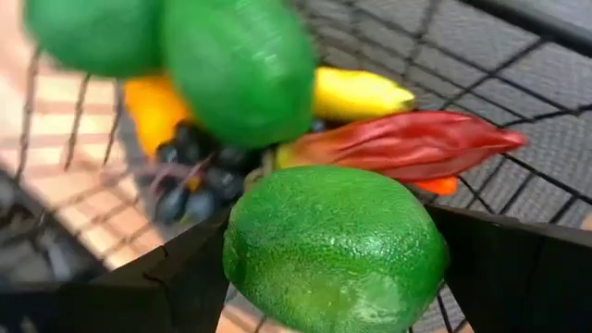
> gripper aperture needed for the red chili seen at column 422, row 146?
3.6 cm
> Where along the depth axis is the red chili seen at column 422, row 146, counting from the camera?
15.3 cm
